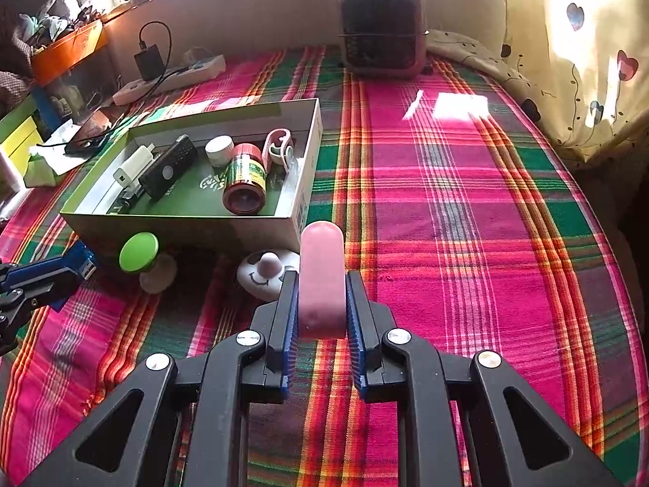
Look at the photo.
**Question:** What distance is there between the plaid cloth at (466,227) and the pale pink rounded block at (321,255)?
**Answer:** Around 12.3 centimeters

**Question:** gripper aperture needed for the pale pink rounded block?
**Answer:** Around 1.7 centimeters

**Question:** So which is further, the plaid cloth or the pale pink rounded block?
**Answer:** The plaid cloth

